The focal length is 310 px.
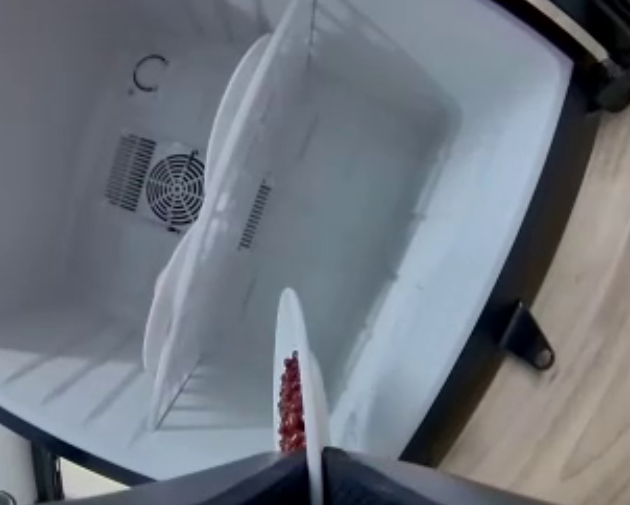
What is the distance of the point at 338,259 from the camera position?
37.7 centimetres

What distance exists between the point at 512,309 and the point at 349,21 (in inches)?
9.42

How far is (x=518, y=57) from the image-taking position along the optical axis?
17.3 centimetres

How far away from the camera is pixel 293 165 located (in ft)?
1.190

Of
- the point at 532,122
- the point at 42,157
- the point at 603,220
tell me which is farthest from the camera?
the point at 42,157

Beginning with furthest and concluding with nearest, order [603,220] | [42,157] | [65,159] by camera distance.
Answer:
1. [65,159]
2. [42,157]
3. [603,220]

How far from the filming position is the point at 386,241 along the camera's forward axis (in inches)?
14.35

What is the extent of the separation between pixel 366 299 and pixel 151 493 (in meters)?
0.315

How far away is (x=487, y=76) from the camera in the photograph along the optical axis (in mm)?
208

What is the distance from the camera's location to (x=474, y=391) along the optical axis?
205 mm

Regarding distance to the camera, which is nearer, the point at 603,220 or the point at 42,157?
the point at 603,220

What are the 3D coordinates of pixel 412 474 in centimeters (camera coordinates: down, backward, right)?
(6.3, -7.5, 2.8)

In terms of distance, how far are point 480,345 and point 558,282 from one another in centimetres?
6.9

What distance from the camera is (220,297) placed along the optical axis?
0.373m

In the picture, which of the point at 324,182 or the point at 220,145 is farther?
the point at 324,182

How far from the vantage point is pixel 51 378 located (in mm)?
211

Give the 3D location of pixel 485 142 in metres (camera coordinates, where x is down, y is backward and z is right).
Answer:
(-0.090, -0.229, 0.133)

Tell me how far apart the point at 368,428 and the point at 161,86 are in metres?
0.426

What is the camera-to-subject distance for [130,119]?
34.5cm

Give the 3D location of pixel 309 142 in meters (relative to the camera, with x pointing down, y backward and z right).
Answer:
(-0.127, -0.360, -0.006)

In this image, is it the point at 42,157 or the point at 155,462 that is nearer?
the point at 155,462

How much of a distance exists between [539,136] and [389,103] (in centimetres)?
19.0

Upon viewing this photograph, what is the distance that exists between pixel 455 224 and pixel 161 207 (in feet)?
1.036
